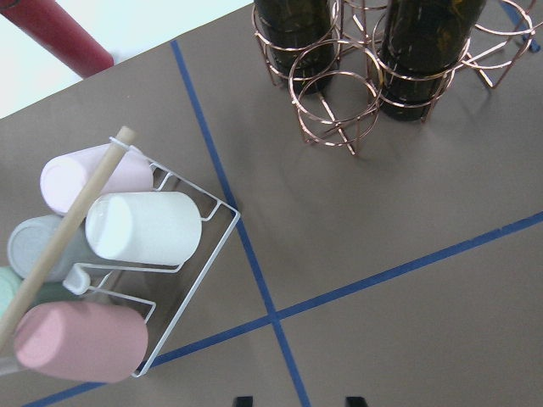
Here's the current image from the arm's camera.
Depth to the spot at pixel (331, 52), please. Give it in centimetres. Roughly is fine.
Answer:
Roughly 44 centimetres
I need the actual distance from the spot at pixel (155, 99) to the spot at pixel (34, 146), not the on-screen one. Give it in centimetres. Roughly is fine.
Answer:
Roughly 19 centimetres
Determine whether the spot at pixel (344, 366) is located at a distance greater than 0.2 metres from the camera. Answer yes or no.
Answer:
Yes
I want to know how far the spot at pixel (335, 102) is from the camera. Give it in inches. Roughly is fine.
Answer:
Roughly 19 inches
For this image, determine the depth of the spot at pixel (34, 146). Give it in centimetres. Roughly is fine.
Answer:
Roughly 56 centimetres
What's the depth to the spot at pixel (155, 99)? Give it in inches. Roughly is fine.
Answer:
Roughly 21 inches
